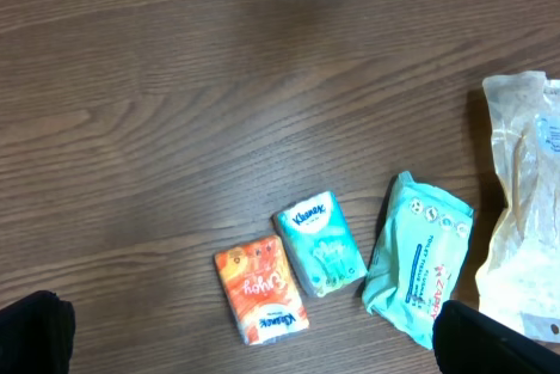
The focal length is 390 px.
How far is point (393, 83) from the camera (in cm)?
36.1
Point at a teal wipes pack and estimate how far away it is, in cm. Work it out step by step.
Position in the image: (423, 243)
Edges: (393, 323), (440, 189)
Apparent span = √((440 - 393)² + (323 - 189)²) = 142 px
Physical span ≈ 11.8 cm
Depth = focal length × physical span / apparent span = 390 × 11.8 / 142 = 32.4 cm
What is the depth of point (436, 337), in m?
0.095
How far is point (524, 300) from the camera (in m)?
0.313
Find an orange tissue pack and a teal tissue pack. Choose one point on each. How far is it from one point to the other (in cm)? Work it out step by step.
Orange tissue pack: pixel (253, 265), depth ≈ 29.3 cm
Teal tissue pack: pixel (312, 225), depth ≈ 30.3 cm
Difference across the image ≈ 5.4 cm
Depth difference = 30.3 - 29.3 = 1.0 cm
Straight-line distance = √(difference across the image² + depth difference²) = √(5.4² + 1.0²) = 5.5 cm
